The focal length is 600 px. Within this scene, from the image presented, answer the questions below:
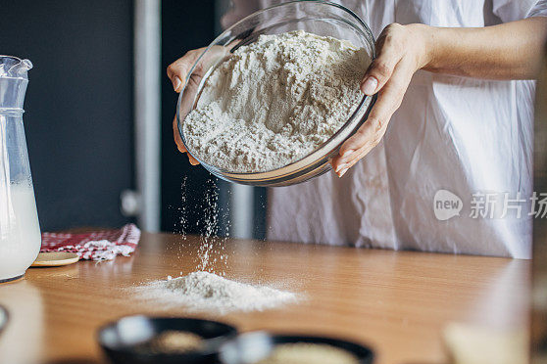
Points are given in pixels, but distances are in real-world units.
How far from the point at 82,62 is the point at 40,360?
1.98 meters

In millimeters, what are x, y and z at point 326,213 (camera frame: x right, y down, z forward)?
(111, 67, 1244)

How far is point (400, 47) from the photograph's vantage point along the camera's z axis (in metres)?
0.79

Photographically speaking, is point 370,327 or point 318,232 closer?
point 370,327

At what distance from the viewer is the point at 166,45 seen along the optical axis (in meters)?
2.23

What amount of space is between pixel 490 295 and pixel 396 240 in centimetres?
51

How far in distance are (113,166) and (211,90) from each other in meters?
1.56

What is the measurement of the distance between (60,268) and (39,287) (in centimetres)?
13

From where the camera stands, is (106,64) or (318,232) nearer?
(318,232)

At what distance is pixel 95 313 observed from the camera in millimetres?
574

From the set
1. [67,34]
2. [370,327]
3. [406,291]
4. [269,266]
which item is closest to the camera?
[370,327]

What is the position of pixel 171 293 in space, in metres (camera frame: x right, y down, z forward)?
(-0.11, 0.12, 0.66)

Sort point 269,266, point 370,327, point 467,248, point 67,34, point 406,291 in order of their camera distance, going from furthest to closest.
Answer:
point 67,34 > point 467,248 > point 269,266 > point 406,291 > point 370,327

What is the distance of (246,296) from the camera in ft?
2.05

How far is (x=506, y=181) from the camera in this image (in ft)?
3.84

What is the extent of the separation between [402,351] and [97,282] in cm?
42

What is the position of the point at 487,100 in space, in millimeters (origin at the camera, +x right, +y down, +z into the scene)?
(405, -155, 1150)

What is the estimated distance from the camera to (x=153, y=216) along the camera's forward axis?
7.61 ft

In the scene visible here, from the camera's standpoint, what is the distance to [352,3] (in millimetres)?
1212

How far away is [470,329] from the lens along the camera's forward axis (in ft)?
0.96

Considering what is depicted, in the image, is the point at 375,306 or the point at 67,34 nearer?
the point at 375,306

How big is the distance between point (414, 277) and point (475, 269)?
4.4 inches

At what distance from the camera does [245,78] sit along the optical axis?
31.6 inches
